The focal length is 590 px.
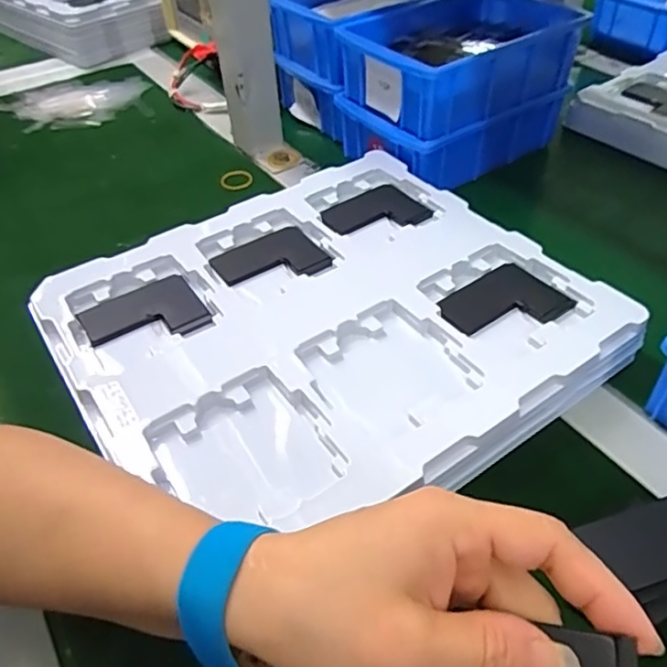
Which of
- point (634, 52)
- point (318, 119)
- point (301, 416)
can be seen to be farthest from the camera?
point (634, 52)

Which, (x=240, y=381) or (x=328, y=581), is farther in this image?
(x=240, y=381)

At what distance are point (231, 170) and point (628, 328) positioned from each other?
1.291 ft

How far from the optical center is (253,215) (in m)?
0.477

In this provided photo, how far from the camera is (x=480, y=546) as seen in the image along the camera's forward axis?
0.192m

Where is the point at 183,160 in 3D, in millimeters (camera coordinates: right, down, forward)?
(-160, -184, 622)

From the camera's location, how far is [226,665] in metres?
0.205

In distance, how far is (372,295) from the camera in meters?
0.400

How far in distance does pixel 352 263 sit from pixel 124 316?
16.5 centimetres

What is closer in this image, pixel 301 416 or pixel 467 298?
pixel 301 416

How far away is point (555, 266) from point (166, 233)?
0.294 m

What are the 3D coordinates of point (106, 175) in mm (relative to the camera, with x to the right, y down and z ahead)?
(-234, -163, 604)

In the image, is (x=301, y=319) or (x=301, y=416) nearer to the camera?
(x=301, y=416)

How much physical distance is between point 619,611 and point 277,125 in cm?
57.9

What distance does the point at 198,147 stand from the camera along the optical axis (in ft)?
2.109

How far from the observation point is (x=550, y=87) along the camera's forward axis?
0.553m

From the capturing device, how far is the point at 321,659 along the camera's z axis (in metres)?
0.180

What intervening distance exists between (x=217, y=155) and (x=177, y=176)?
5.0 cm

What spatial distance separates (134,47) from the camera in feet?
2.743

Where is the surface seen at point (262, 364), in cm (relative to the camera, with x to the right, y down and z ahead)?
(-4.4, 1.9, 35.8)

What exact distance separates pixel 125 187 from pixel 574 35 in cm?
44.9

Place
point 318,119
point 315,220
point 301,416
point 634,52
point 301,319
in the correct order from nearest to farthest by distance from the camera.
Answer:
1. point 301,416
2. point 301,319
3. point 315,220
4. point 318,119
5. point 634,52

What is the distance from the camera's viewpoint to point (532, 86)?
53.7 centimetres
